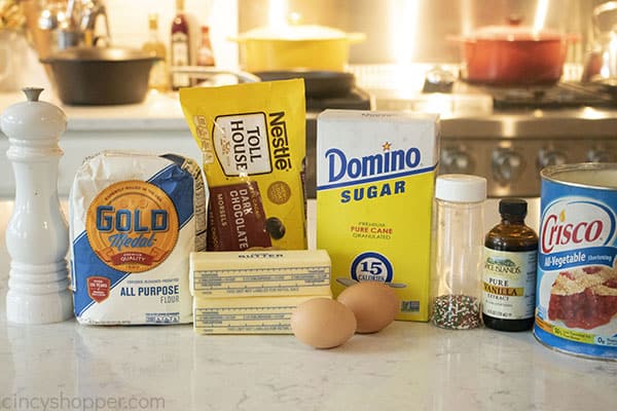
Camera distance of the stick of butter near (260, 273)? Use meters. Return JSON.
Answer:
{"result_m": 1.25}
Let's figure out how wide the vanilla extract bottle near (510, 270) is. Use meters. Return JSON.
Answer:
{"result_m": 0.05}
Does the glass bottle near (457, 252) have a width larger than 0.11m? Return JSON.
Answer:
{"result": false}
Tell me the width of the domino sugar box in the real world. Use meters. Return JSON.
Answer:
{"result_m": 0.11}
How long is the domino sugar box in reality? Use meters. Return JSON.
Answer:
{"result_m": 0.19}
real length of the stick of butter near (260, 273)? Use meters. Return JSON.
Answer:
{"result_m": 0.12}
